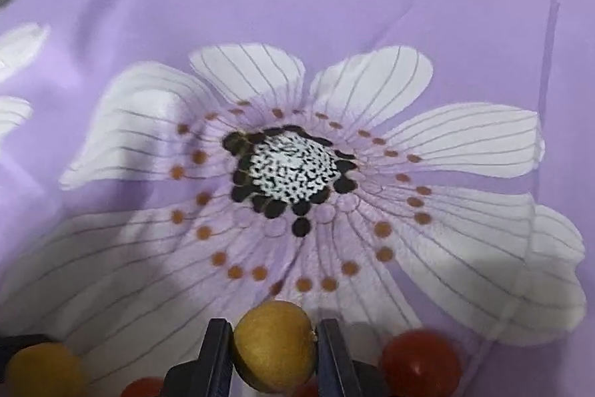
The yellow fruit at (273,335) measures two centimetres across.
In this image, the depth of the yellow fruit at (273,335) is roughly eleven centimetres.
